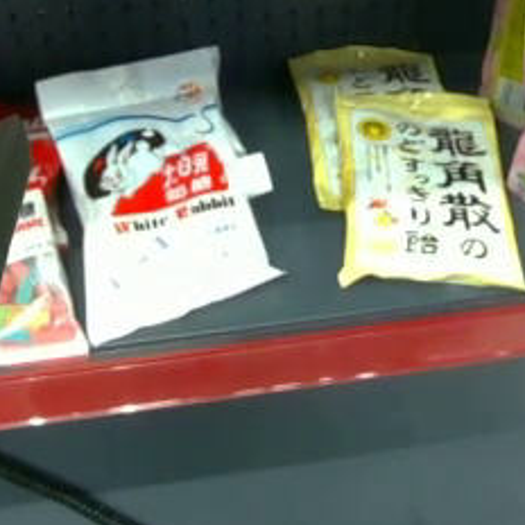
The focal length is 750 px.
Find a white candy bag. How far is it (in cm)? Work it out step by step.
Position in the image: (157, 168)
Edge pixels: (79, 210), (250, 173)
Size in the image = sqrt((250 - 79)^2 + (210 - 173)^2) = 175 px
Real size ≈ 12.5 cm
Distance from the camera = focal length * real size / size in the image = 750 * 12.5 / 175 = 53.6 cm
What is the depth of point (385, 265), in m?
0.517
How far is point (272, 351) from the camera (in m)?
0.501
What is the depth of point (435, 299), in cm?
51.2
